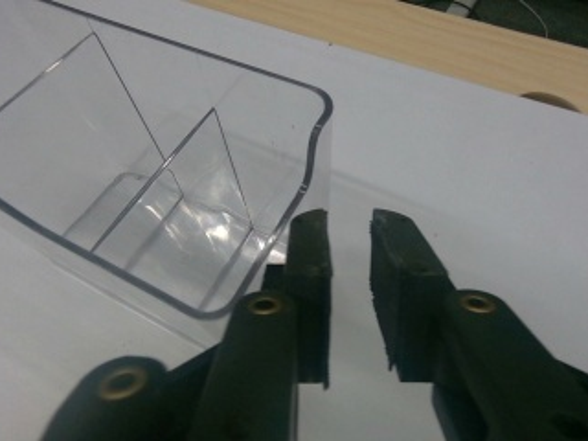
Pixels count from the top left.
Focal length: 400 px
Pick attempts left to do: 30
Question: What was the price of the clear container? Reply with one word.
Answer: Unknown

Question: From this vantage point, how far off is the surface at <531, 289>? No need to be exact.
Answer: 17 centimetres

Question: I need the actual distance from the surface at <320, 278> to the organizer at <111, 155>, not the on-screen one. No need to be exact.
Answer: 18 centimetres

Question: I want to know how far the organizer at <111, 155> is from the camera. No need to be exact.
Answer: 21 centimetres

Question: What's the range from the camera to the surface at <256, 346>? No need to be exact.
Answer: 6 centimetres

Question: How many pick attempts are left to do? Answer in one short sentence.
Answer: There are 30 pick attempts left to do.

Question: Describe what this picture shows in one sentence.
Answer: A dark robotic gripper with two fingers is held over a white surface next to a clear plastic container with dividers.

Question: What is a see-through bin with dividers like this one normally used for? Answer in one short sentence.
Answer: It is normally used for storing and sorting small items.

